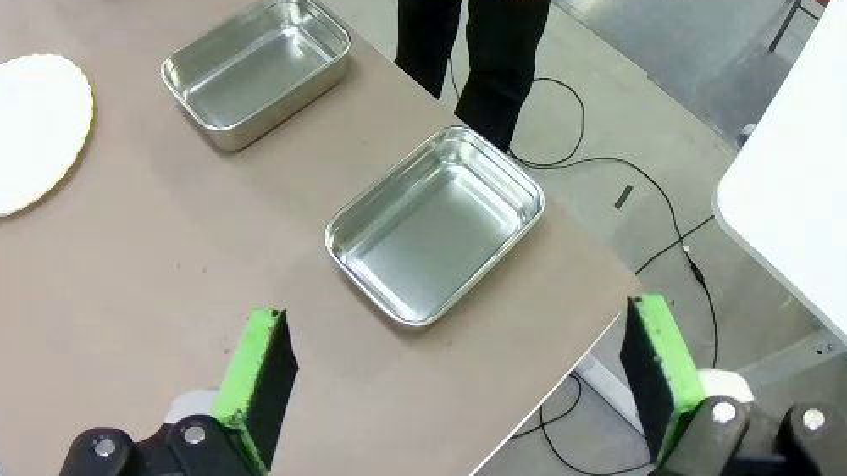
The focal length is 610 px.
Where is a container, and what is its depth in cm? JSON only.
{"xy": [431, 229], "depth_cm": 59.2}
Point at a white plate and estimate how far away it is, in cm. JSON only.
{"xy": [12, 136], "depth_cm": 59.6}
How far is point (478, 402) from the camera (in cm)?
50.4
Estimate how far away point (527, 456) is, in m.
1.285
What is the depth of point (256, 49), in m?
0.688
